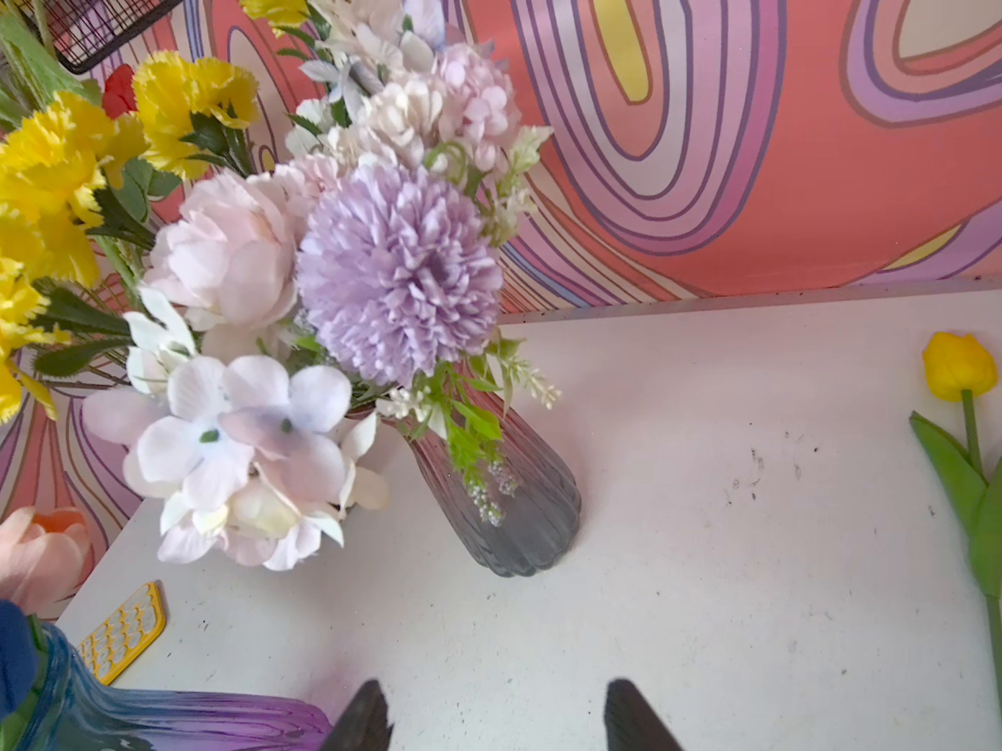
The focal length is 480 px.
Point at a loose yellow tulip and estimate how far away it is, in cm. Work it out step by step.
Pixel: (959, 366)
Endpoints: (952, 333), (965, 391)
Span in the image = √((965 - 952)² + (391 - 333)²) = 59 px
Actual span ≈ 3.9 cm
Distance = focal length × actual span / span in the image = 480 × 3.9 / 59 = 31.7 cm
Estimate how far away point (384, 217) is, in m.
0.14
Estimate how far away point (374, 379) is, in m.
0.16
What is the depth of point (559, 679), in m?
0.34
